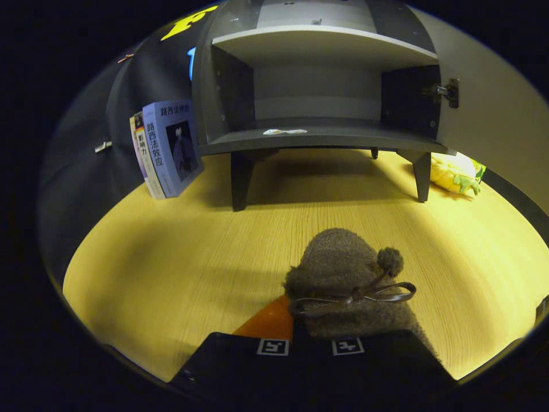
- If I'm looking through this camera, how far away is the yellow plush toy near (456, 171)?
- around 23.5 cm
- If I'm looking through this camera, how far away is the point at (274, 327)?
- around 8.7 cm
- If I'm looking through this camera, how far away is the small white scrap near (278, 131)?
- around 23.0 cm
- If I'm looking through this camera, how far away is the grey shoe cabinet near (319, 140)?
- around 20.0 cm
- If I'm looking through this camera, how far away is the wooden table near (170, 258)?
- around 21.8 cm
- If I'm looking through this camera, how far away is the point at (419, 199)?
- around 26.8 cm
